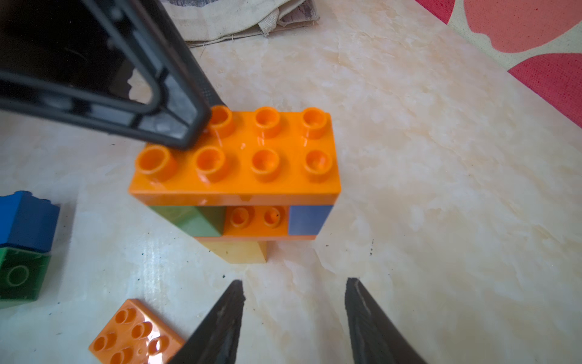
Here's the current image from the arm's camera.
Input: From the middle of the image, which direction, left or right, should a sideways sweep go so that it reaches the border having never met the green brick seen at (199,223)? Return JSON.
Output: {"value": "right"}
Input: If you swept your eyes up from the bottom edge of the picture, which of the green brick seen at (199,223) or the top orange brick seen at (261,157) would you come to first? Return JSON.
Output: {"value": "the green brick"}
